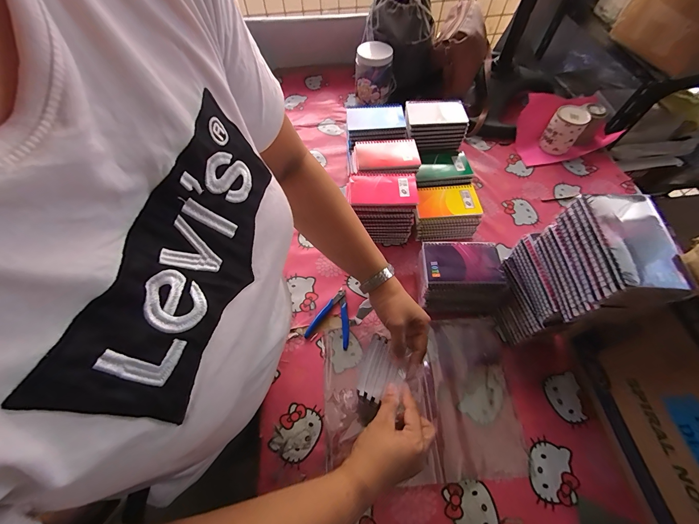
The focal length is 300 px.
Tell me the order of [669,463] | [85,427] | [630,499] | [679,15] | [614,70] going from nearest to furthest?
[85,427]
[669,463]
[630,499]
[679,15]
[614,70]

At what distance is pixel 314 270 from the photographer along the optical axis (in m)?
0.645

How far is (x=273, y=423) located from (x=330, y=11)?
1115mm

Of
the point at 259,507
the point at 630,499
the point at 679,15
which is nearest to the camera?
the point at 259,507

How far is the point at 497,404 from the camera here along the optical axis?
20.24 inches

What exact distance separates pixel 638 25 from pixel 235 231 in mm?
1071

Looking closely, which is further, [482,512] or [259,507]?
[482,512]

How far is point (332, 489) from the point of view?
0.300m

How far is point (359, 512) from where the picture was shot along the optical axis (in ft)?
0.966

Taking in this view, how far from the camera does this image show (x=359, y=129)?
0.677 m

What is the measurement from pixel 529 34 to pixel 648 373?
1.144m

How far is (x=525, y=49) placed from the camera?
40.10 inches

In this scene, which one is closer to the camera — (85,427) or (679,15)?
(85,427)

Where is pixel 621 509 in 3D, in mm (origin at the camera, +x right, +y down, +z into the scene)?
(389, 354, 431)

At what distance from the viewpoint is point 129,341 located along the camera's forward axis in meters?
0.160

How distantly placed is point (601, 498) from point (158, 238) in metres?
0.658

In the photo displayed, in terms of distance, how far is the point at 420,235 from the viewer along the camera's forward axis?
2.174ft

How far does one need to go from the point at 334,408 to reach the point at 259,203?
0.406 metres

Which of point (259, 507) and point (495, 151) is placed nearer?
point (259, 507)

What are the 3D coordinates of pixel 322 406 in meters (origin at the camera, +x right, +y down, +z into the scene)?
(-0.046, 0.248, 0.517)

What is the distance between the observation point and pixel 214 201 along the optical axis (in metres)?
0.210

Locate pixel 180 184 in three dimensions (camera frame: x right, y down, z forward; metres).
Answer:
(-0.107, -0.049, 0.190)

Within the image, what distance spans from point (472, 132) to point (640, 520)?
848 millimetres
